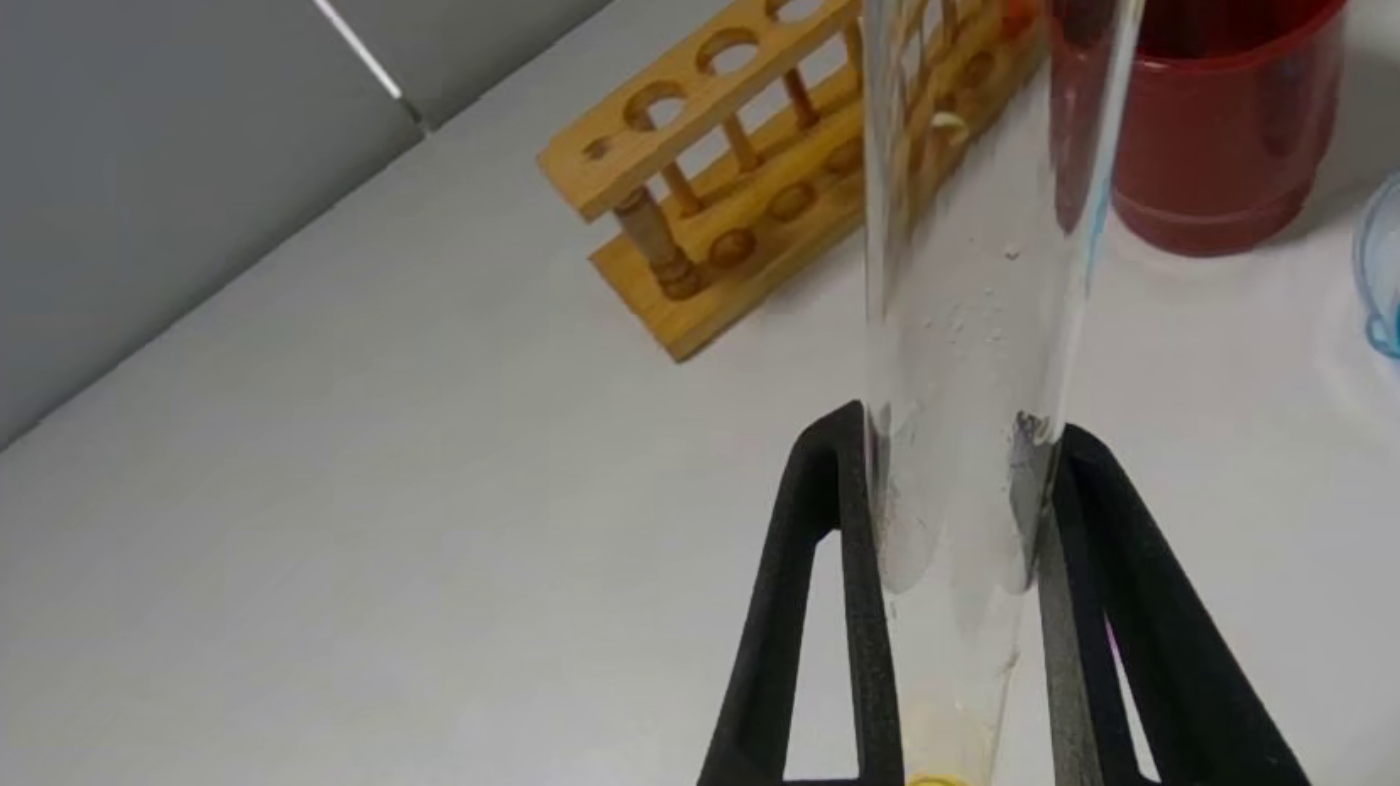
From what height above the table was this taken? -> Around 31.4 cm
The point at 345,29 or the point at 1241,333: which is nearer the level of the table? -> The point at 1241,333
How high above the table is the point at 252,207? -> Around 1.9 cm
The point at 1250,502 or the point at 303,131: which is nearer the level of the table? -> The point at 1250,502
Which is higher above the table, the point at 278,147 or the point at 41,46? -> The point at 41,46
